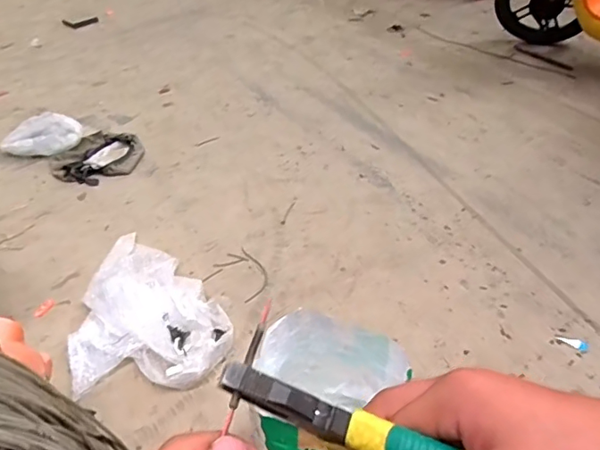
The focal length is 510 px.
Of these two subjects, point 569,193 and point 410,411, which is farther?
point 569,193

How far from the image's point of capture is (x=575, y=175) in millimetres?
1472

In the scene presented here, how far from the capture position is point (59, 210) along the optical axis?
1593 millimetres

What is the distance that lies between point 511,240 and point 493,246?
0.061 m

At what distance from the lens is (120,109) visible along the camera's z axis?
83.32 inches

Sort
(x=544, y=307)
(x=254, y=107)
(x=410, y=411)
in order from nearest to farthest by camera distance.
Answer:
(x=410, y=411), (x=544, y=307), (x=254, y=107)

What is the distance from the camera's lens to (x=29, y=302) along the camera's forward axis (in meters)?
1.276

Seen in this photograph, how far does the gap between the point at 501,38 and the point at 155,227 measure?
5.911ft

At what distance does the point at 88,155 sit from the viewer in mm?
1786

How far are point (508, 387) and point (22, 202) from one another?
67.93 inches

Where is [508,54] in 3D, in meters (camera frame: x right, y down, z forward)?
(0.882, -0.720, 2.172)

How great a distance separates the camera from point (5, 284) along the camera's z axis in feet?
4.404

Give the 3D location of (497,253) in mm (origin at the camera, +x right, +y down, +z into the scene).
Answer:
(483, 69, 1254)

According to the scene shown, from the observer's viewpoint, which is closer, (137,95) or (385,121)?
(385,121)

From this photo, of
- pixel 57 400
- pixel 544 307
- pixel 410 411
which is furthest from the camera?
pixel 544 307

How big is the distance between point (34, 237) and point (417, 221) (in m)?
1.101

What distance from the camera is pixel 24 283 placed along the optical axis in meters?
1.345

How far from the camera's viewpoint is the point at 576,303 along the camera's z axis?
1.113m

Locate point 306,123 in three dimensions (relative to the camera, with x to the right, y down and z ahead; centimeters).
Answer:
(2.4, -37.0, 187.2)

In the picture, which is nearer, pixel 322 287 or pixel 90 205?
pixel 322 287

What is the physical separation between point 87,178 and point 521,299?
136.0cm

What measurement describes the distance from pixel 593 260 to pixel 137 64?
2.060 m

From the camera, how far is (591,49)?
215.0 cm
